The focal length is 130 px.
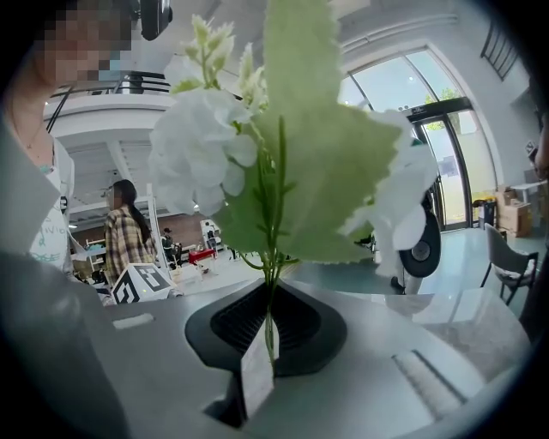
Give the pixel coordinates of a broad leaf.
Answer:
(317, 164)

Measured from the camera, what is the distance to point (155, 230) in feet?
3.236

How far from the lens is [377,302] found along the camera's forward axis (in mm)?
345
